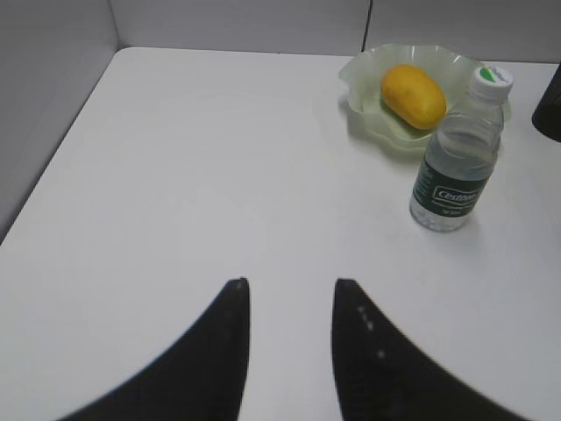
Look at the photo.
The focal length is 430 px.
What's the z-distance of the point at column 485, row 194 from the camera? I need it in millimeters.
Around 490 millimeters.

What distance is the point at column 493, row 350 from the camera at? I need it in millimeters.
It's roughly 362 millimeters from the lens.

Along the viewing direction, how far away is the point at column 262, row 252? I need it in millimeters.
That's 424 millimeters.

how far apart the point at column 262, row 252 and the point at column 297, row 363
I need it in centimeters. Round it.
About 11 centimeters apart.

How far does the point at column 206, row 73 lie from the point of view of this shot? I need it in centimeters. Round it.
It's 65 centimeters away.

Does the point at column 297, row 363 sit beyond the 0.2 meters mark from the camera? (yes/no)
Yes.

